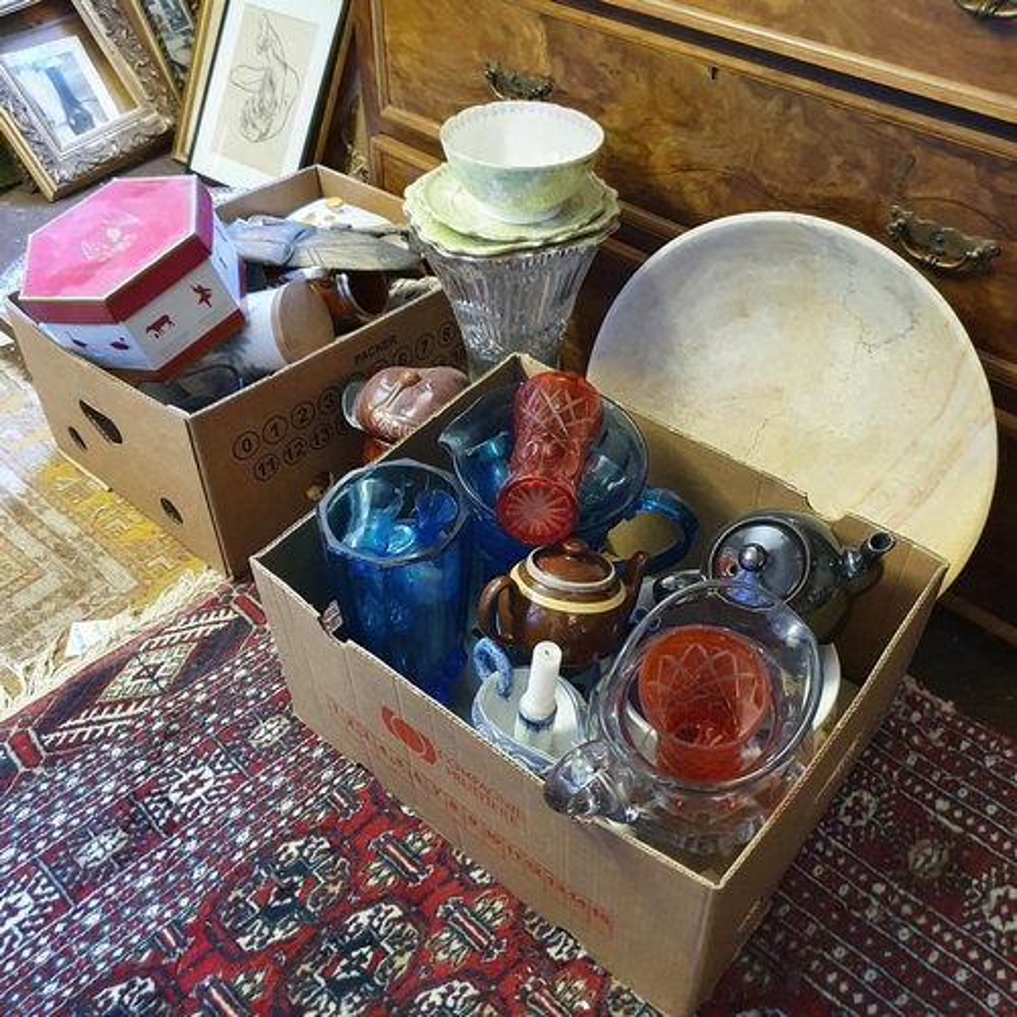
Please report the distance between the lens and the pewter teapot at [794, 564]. Approx. 1.49 meters.
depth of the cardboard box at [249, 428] Approx. 1.75 meters.
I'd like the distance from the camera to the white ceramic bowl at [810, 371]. Approx. 1.71 meters.
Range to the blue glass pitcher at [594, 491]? Approx. 1.60 meters.
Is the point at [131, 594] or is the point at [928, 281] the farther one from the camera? The point at [131, 594].
